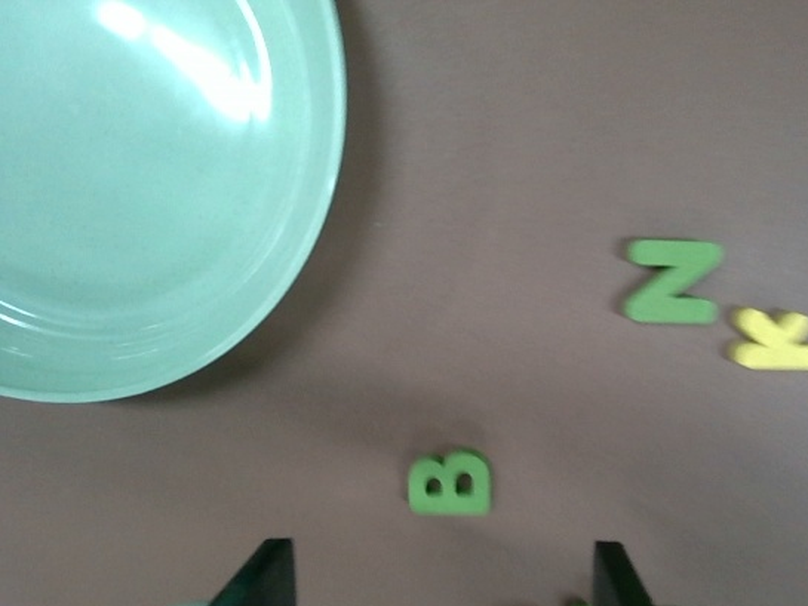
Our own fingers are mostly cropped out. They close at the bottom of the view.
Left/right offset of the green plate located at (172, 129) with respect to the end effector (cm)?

Around 9.6 centimeters left.

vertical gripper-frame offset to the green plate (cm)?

Around 13.9 centimeters up, I think.

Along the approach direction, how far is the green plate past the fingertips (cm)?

4.6 centimeters or so.

